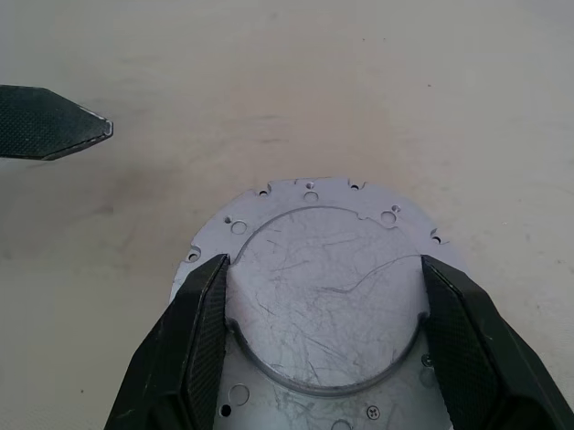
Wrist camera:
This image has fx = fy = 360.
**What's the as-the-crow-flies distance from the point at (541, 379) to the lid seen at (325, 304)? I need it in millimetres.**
47 millimetres

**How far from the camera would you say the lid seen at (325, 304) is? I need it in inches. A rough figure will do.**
4 inches

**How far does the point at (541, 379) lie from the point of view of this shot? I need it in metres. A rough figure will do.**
0.06 metres

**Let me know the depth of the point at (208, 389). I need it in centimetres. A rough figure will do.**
7 centimetres

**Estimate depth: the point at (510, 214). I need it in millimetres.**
143 millimetres

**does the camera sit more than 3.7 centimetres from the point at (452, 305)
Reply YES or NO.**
YES

